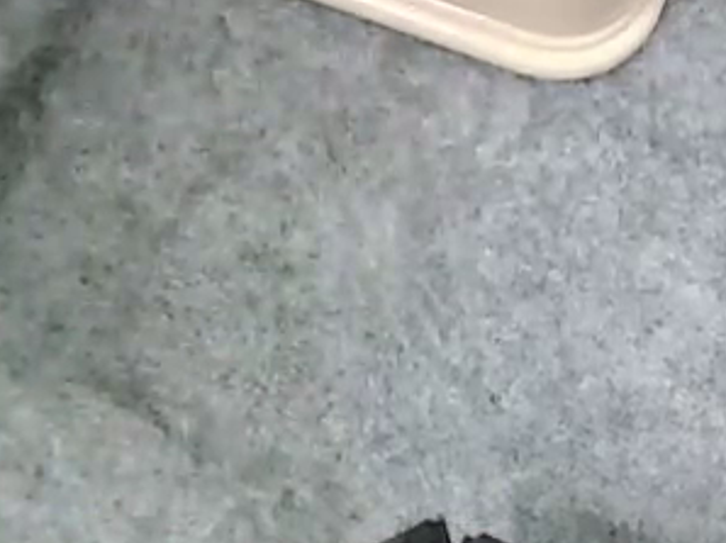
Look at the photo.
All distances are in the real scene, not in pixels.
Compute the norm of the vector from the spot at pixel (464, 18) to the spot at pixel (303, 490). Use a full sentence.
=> The 3D distance between the spot at pixel (464, 18) and the spot at pixel (303, 490) comes to 8.0 centimetres.
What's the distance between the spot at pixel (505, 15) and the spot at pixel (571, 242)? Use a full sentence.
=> Between the spot at pixel (505, 15) and the spot at pixel (571, 242), the distance is 3.8 centimetres.
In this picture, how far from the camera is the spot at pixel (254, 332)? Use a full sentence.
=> The estimated depth of the spot at pixel (254, 332) from the camera is 17.0 centimetres.
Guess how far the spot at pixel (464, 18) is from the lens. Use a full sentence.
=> From the lens, the spot at pixel (464, 18) is about 18.3 centimetres away.
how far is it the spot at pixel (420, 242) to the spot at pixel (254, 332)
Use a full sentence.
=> Measured point to point, the spot at pixel (420, 242) and the spot at pixel (254, 332) are 2.9 centimetres apart.
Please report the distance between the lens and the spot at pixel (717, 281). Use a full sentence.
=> The distance from the camera to the spot at pixel (717, 281) is 17.0 centimetres.
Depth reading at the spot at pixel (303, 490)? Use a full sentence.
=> The distance from the camera to the spot at pixel (303, 490) is 16.0 centimetres.
